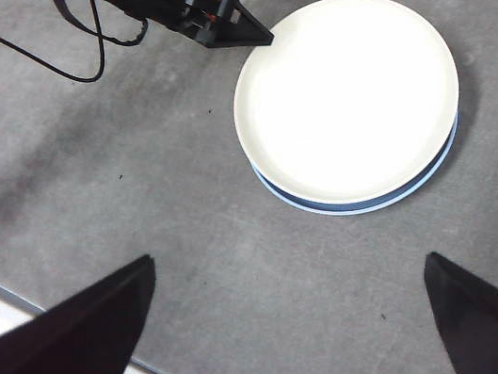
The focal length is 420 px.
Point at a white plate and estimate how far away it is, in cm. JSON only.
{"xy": [345, 105], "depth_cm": 40.7}
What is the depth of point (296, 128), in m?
0.410
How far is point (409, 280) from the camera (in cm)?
34.3
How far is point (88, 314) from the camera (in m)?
0.089
